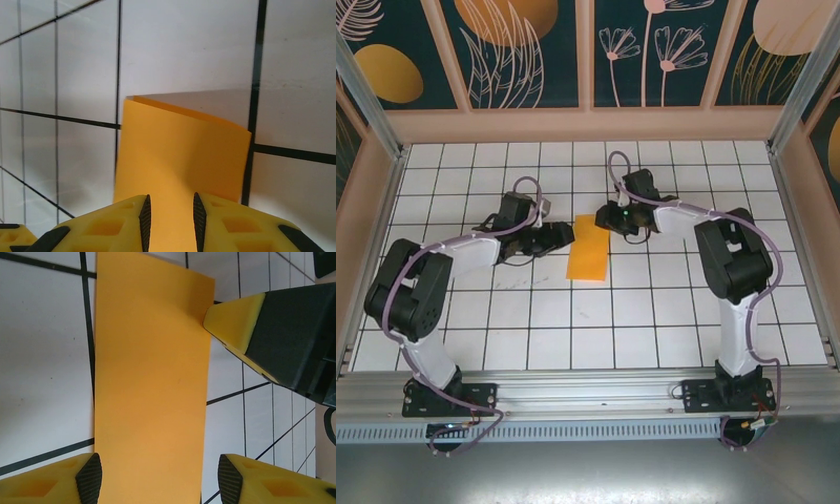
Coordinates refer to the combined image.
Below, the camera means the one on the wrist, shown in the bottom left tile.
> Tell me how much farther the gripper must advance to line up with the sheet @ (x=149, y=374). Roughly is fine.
85 mm
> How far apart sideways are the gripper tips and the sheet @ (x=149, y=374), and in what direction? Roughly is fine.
7 mm left
